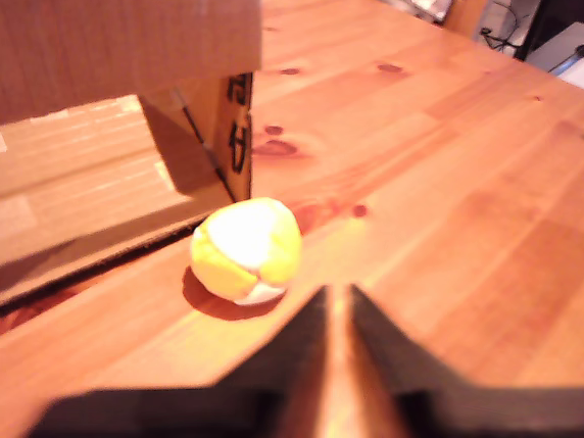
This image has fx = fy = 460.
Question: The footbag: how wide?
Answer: 2.3 inches

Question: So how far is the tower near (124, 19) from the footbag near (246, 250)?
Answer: 4.4 inches

